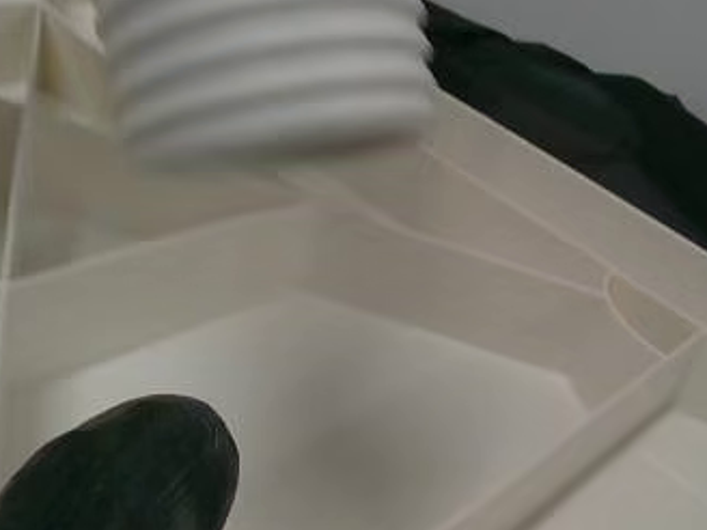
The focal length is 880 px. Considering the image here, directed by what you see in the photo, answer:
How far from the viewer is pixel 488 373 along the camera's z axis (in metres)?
0.287

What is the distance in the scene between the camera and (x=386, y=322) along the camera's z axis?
11.68 inches

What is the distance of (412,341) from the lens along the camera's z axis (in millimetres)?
291

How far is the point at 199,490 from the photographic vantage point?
3.28 inches

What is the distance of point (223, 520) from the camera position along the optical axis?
0.089 metres

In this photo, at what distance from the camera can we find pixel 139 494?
0.076 meters

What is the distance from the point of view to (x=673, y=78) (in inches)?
21.11

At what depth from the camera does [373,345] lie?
283mm

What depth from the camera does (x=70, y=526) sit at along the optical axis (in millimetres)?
69
